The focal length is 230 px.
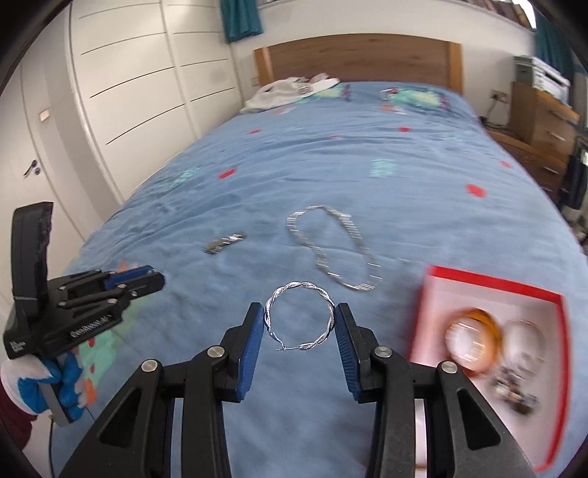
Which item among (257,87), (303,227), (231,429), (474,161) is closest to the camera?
(231,429)

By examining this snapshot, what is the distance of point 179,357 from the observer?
0.708 feet

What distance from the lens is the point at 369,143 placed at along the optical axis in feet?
1.734

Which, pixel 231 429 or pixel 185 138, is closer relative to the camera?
pixel 231 429

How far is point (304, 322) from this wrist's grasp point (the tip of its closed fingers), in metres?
0.099

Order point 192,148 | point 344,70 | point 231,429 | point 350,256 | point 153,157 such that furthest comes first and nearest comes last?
point 344,70 > point 153,157 > point 192,148 > point 350,256 > point 231,429

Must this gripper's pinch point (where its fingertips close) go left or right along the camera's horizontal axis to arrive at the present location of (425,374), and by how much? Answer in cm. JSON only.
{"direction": "right", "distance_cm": 4.6}

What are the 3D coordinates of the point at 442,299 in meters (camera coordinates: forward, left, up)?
(0.206, -0.154, -0.052)

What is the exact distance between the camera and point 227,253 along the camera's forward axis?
31.4 cm

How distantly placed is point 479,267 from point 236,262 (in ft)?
1.059

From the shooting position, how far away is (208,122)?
140.3 centimetres

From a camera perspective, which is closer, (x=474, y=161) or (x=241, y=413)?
(x=241, y=413)

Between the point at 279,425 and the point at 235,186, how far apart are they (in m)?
0.419

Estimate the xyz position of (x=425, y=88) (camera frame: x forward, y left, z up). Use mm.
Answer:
(905, -730, 942)

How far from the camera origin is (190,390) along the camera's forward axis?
5.6cm

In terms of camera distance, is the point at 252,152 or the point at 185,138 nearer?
the point at 252,152

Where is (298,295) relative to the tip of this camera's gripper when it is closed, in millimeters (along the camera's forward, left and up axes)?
(116, 2, -12)

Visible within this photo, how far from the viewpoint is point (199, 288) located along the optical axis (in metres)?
0.279

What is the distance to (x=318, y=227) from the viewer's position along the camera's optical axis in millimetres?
315

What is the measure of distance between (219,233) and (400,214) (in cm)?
28.3

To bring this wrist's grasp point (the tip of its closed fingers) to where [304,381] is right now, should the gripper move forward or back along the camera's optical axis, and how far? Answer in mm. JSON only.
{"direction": "forward", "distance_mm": 51}

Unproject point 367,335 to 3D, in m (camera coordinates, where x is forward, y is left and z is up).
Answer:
(0.092, -0.030, -0.037)

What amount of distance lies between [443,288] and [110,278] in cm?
34.4

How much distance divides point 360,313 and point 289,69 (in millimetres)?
1842

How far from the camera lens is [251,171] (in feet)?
1.593

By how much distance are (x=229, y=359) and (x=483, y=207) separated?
16.97 inches

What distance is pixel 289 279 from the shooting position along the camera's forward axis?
0.262 meters
